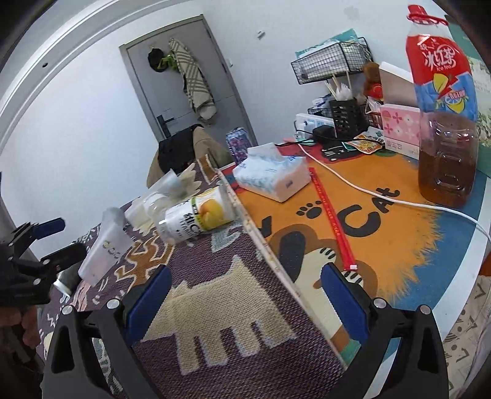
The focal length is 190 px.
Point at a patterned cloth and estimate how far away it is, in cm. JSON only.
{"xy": [233, 322], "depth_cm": 16.9}
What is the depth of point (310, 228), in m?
0.255
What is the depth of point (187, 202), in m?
0.306
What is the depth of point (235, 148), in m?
0.508
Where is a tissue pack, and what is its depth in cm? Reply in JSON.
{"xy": [273, 176], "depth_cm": 30.9}
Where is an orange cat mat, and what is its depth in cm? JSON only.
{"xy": [399, 245], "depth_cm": 16.7}
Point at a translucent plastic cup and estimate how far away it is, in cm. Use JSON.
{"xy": [106, 247], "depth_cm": 32.0}
